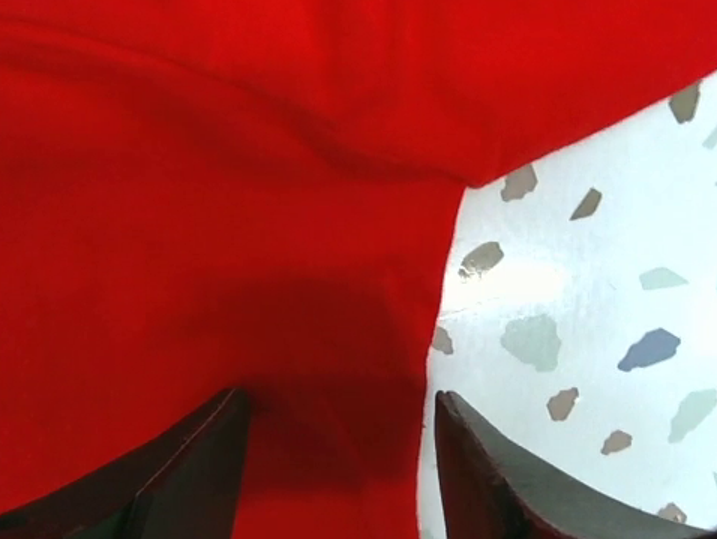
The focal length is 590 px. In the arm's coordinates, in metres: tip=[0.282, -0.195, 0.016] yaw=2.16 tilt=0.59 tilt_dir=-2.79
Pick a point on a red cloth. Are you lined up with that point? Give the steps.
Red cloth: at (179, 165)
Going straight down, the gripper lands at: (336, 393)
Gap right in the image ≈ -0.035 m
Gap up in the image ≈ 0.058 m
Image right, in the arm's axes = (cos(yaw), sin(yaw)) = (cos(2.16), sin(2.16)) = (-0.556, 0.831)
Image up, in the arm's axes = (-sin(yaw), cos(yaw)) = (-0.831, -0.556)
Move = gap right · image right + gap up · image up = -0.035 · (-0.556, 0.831) + 0.058 · (-0.831, -0.556) = (-0.029, -0.061) m
New position = tip + move = (0.282, -0.195) + (-0.029, -0.061) = (0.253, -0.256) m
Distance to move = √((-0.029)² + (-0.061)²) = 0.068 m
Lined up (within 0.02 m)? 0.068 ≥ 0.02, so no
